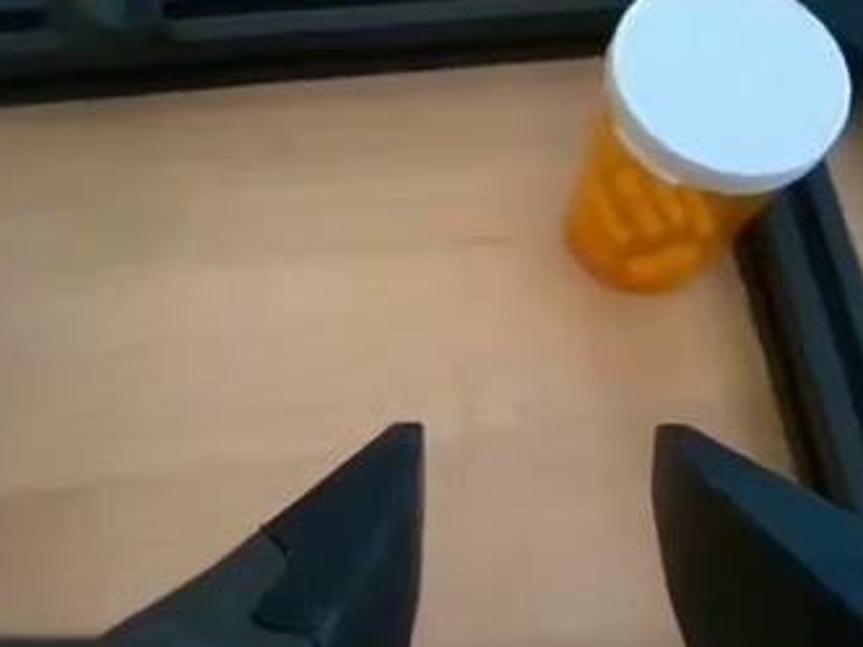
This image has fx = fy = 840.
wrist cam: the orange bottle located at <705, 133> above or below the jaws' center line, how far
Answer:
0.032 m up
quick check: the orange bottle located at <705, 133> left or right of the tool tip
Answer:
right
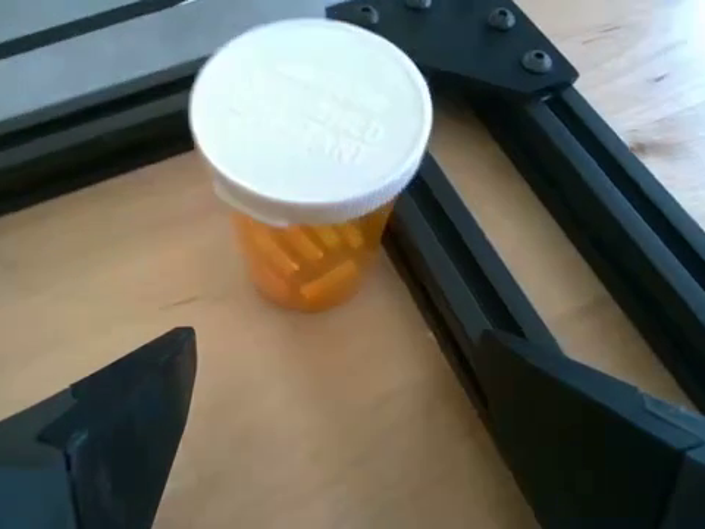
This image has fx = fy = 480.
wrist cam: the black frame rail located at <579, 221> above or below the jaws' center line, how far
Answer:
0.017 m up
quick check: the black frame rail located at <579, 221> left or right of the tool tip
Answer:
right
